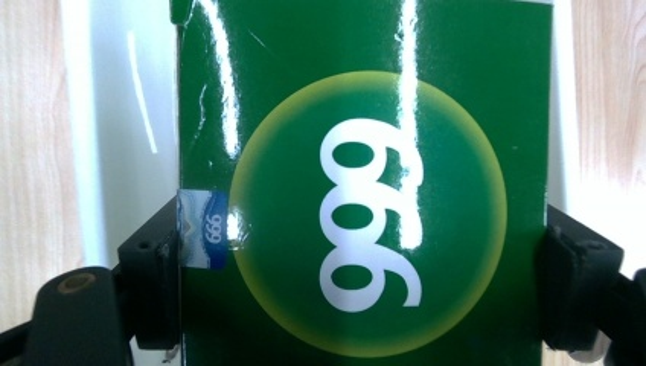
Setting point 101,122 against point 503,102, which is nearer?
point 503,102

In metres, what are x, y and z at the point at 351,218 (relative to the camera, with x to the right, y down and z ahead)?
(0.006, 0.008, 0.070)

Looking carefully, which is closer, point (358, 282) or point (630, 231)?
point (358, 282)

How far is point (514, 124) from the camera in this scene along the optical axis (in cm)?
7.0

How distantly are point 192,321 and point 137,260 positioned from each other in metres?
0.019

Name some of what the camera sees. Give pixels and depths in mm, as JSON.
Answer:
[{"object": "green carton", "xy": [366, 189], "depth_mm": 70}]

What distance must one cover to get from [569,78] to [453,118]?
0.281m

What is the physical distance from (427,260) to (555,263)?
2.7cm

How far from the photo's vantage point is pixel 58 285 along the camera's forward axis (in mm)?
60

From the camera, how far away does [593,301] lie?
0.067m

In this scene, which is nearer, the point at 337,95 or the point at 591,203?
the point at 337,95

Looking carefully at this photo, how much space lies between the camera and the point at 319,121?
6.9cm

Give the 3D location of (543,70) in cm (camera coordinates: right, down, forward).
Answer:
(4.7, -2.4, 7.0)

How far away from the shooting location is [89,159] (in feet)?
0.726

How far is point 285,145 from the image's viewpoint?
0.069 m

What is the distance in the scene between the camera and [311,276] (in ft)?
0.232

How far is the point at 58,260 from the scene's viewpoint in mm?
219
